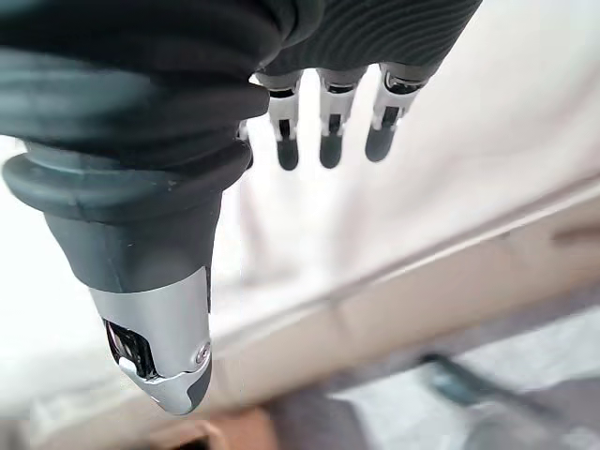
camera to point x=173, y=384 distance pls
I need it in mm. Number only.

76

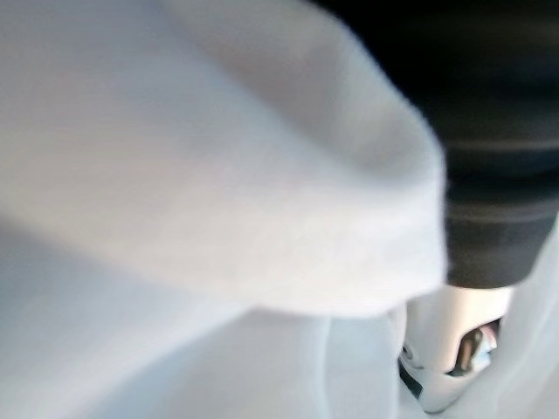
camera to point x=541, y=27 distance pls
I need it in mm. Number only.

75

